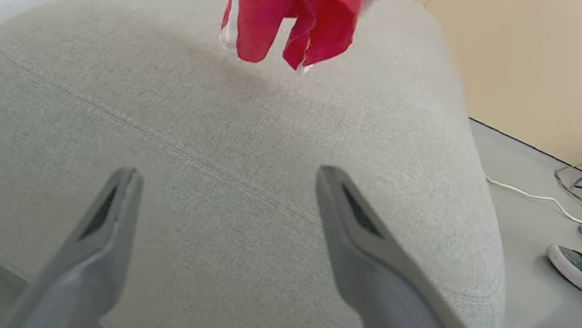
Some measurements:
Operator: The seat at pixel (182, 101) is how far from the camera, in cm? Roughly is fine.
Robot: 37 cm
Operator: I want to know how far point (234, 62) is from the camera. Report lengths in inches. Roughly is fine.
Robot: 17 in
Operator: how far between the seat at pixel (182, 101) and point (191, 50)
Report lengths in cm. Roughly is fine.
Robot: 8 cm
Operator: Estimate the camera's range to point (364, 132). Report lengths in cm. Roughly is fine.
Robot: 42 cm
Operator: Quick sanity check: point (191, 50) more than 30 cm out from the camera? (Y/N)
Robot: Y
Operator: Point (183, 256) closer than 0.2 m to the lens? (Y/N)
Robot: N
